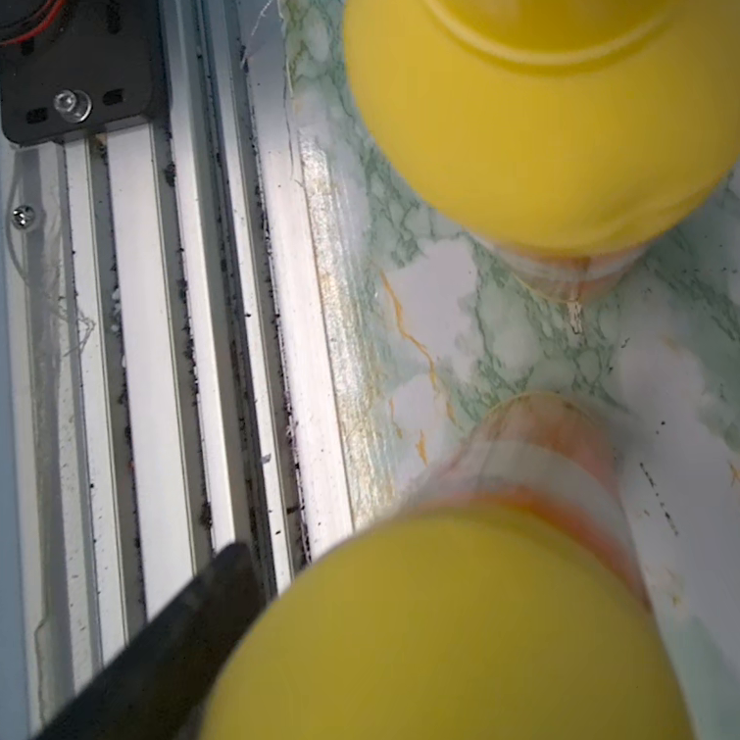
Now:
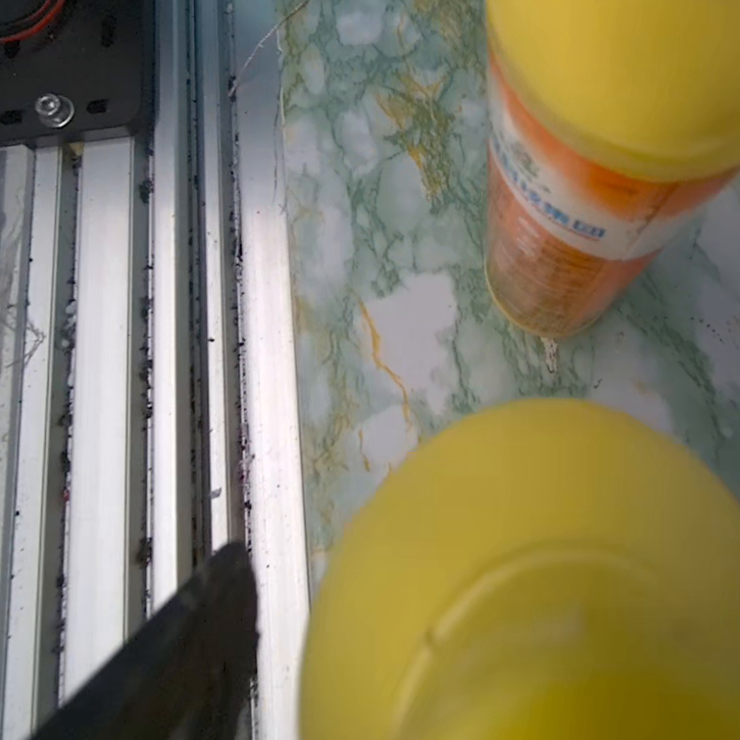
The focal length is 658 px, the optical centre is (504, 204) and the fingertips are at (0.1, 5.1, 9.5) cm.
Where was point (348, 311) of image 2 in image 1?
[370, 283]
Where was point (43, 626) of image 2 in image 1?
[126, 582]
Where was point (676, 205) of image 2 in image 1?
[618, 257]
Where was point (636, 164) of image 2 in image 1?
[543, 249]
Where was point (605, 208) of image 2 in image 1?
[541, 262]
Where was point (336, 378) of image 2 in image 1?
[364, 350]
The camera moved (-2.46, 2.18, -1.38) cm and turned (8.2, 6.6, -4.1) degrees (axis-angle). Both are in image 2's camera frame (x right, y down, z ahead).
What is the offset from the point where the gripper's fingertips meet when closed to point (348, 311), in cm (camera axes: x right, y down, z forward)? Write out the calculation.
Match in image 1: (370, 283)
Lens distortion: small
Corrected for the turn = (370, 283) rotated by (-8.2, -6.6, 4.1) degrees = (275, 372)
Parallax in x = 275 − 348 = -73 px
Pixels from centre = 275 − 504 = -229 px
Depth = (focal length × move right − pixels from centre × move ahead) ÷ parallax = (658 × (-2.46) − (-229) × (-1.38)) ÷ (-73) = (-1618.68 − 316.02) ÷ (-73) = -1934.7 ÷ (-73) = 26.5 cm
Right of the camera ≈ -6.3 cm
Down from the camera ≈ 4.0 cm
From the fingertips = (right, down, depth) − fingertips = (-6.3, 4.0, 26.5) − (0.1, 5.1, 9.5) = (-6.4, -1.1, 17.0) cm
Would the fingertips close on that exact spot? no
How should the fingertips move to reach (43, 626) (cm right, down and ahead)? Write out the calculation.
Match in image 1: (126, 582)
Lens distortion: small
Corrected for the turn = (126, 582) rotated by (-8.2, -6.6, 4.1) degrees = (-66, 723)
Parallax in x = -66 − 43 = -109 px
Pixels from centre = -66 − 504 = -570 px
Depth = (focal length × move right − pixels from centre × move ahead) ÷ parallax = (658 × (-2.46) − (-570) × (-1.38)) ÷ (-109) = (-1618.68 − 786.6) ÷ (-109) = -2405.28 ÷ (-109) = 22.1 cm
Right of the camera ≈ -15.6 cm
Down from the camera ≈ 13.3 cm
From the fingertips = (right, down, depth) − fingertips = (-15.6, 13.3, 22.1) − (0.1, 5.1, 9.5) = (-15.7, 8.2, 12.6) cm
Would the fingertips close on that exact spot? no
